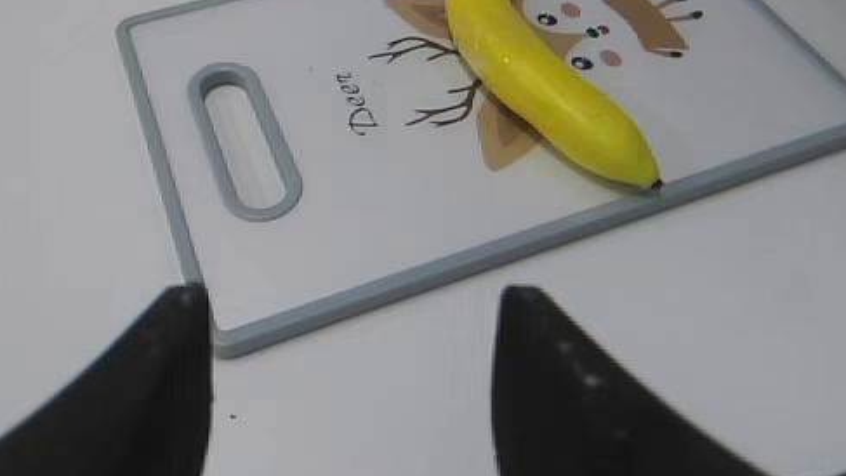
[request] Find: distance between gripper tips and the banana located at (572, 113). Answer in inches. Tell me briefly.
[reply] 12.2 inches.
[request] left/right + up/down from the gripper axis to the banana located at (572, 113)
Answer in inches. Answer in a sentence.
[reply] Move the gripper 4.3 inches right and 2.8 inches down.
